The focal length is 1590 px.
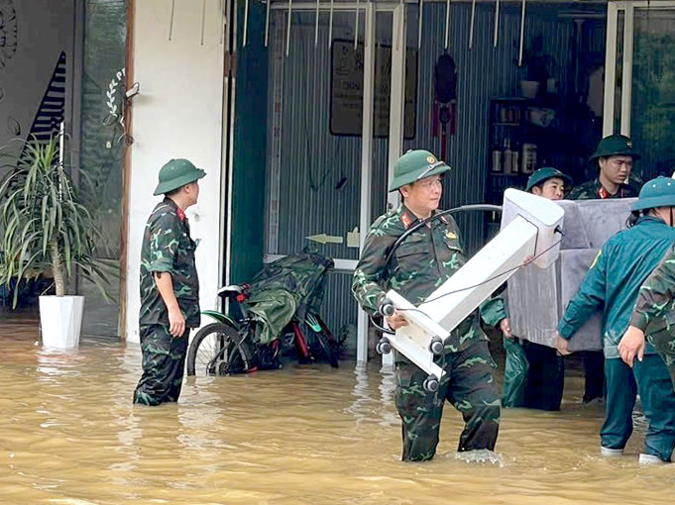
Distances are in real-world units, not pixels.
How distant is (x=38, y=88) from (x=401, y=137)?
521 centimetres

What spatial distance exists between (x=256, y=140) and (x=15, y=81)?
4.22 metres

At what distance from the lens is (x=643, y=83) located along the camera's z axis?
1166 centimetres

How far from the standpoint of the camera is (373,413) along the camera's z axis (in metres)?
10.1

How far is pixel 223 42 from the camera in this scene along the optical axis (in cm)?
1216

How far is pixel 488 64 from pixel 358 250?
1973mm

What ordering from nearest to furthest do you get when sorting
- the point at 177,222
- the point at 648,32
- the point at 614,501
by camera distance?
the point at 614,501, the point at 177,222, the point at 648,32

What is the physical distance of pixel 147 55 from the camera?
1248 cm

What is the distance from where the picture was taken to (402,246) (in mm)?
8198

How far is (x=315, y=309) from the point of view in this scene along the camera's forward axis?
1212 cm

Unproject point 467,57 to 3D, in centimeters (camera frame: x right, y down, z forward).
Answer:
(106, -159, 1298)

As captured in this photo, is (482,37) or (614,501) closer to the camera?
(614,501)

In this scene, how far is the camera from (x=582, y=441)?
370 inches

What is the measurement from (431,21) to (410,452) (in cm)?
506

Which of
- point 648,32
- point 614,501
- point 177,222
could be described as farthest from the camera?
point 648,32

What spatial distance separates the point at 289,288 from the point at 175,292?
7.02 feet

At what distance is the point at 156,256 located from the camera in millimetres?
9594

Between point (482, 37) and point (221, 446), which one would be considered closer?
point (221, 446)

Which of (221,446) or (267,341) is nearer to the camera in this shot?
(221,446)

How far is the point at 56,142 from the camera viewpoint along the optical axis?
13122 millimetres

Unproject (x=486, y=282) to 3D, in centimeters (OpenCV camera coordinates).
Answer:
(74, 15, 791)

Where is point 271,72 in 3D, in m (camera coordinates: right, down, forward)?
(-0.53, -1.43, 12.67)

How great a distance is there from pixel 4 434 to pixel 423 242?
2.73 m
